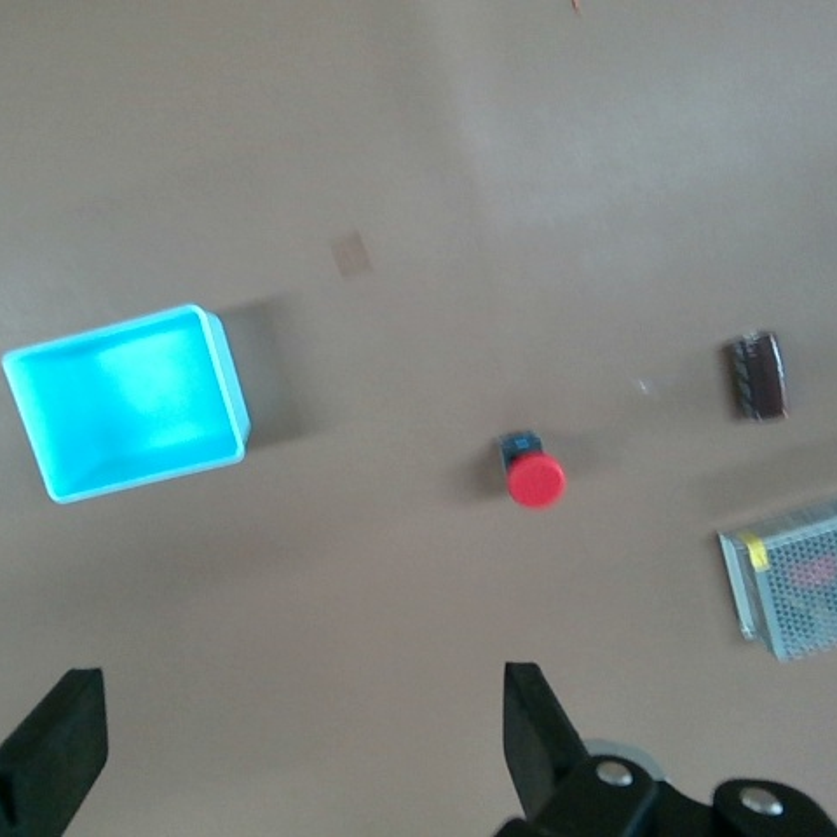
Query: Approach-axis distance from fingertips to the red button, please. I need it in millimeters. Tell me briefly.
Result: Roughly 298 mm ahead of the tips.
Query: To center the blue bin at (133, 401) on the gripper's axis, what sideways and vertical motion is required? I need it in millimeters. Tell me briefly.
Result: 162 mm to the left and 49 mm up.
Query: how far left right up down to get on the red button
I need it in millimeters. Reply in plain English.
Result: 137 mm to the right and 0 mm up, then it's aligned.
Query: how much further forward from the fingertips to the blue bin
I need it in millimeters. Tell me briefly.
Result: 375 mm or so.
